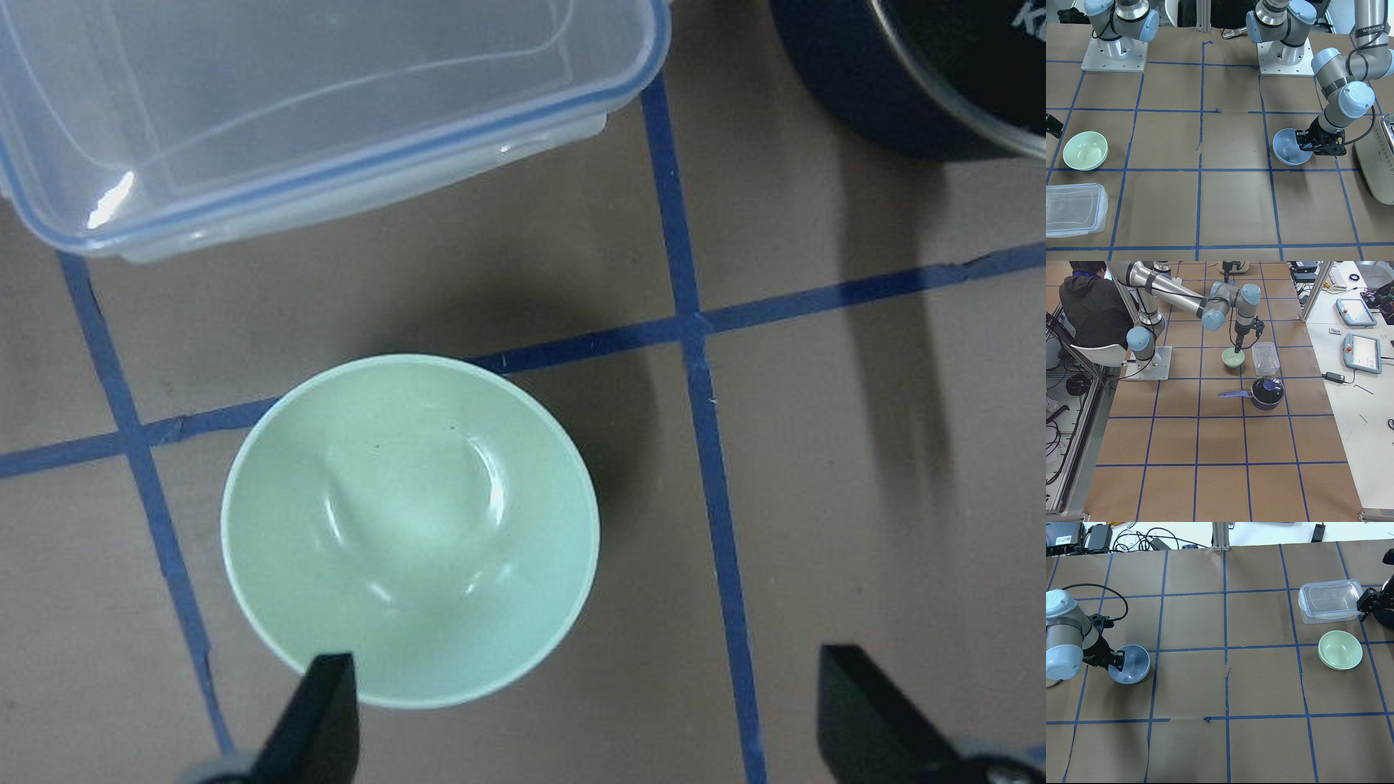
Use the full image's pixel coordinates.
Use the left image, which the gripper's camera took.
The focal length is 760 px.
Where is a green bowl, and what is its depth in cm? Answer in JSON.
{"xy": [408, 533], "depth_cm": 32.9}
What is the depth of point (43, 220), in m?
0.224
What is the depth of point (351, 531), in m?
0.324
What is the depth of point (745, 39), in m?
0.289
